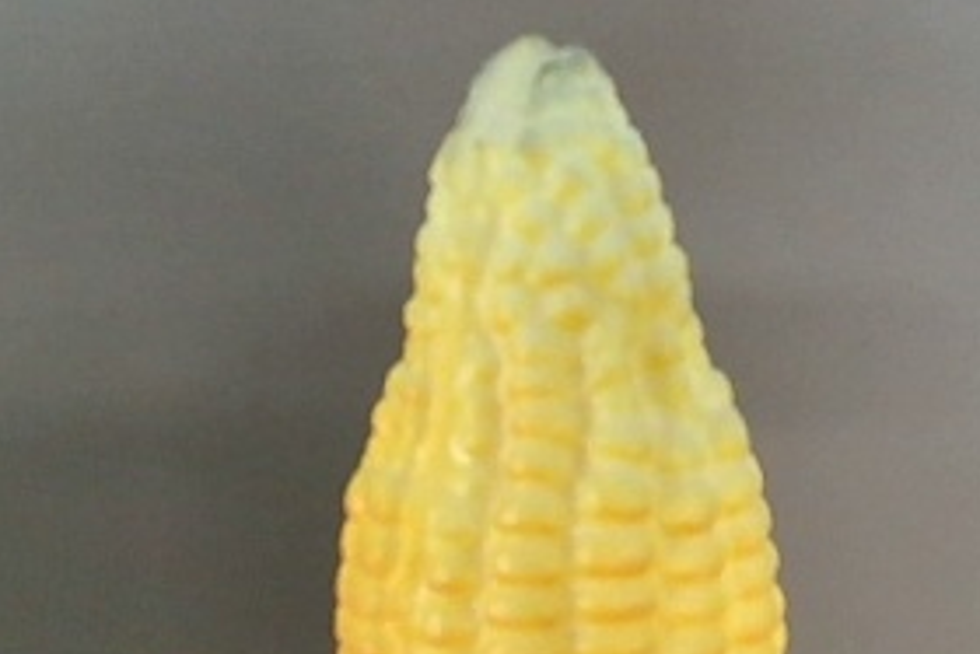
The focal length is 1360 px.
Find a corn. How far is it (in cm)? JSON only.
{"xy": [561, 596], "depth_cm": 11.0}
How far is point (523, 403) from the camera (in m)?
0.112
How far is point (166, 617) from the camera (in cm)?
33.7
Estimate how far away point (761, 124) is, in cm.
27.4
